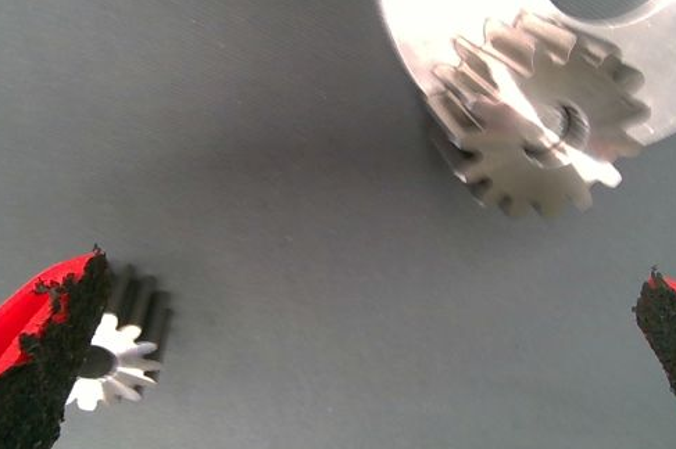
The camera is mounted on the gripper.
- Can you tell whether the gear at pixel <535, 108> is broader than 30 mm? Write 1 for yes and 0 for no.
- 1
